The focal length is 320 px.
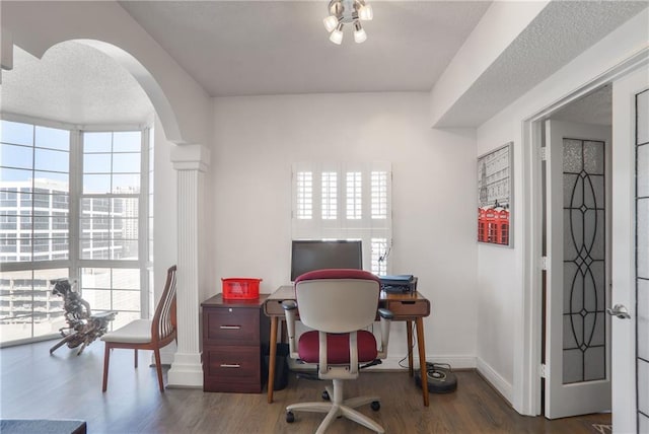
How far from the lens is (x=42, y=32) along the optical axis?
144cm

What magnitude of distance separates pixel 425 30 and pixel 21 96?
4010 mm

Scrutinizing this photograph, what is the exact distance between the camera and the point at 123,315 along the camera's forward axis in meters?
4.07

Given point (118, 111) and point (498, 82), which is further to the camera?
point (118, 111)

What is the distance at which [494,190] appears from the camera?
8.96 feet

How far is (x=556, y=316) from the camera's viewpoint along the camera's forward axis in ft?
7.36

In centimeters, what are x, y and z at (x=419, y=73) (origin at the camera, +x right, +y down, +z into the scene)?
(80, -122, 275)

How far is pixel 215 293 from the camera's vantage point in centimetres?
318

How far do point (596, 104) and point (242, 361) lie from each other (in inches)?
129

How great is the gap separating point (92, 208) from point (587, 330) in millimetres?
5270

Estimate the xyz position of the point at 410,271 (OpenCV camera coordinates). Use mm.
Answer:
(824, 522, 3113)

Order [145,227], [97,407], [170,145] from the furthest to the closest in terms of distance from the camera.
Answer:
1. [145,227]
2. [170,145]
3. [97,407]

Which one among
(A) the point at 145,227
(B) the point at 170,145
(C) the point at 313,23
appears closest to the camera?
(C) the point at 313,23

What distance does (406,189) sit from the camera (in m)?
3.13

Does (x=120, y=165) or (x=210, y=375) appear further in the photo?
(x=120, y=165)

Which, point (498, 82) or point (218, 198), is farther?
point (218, 198)

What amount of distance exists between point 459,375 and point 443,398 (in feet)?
1.59

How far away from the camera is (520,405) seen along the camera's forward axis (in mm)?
2332

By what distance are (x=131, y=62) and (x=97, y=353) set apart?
310 centimetres

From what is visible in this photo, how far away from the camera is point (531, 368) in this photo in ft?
7.55

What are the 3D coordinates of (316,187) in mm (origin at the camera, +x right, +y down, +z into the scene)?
(-74, -291, 3145)

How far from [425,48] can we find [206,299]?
280 centimetres

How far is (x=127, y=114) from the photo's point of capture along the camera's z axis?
12.5 feet
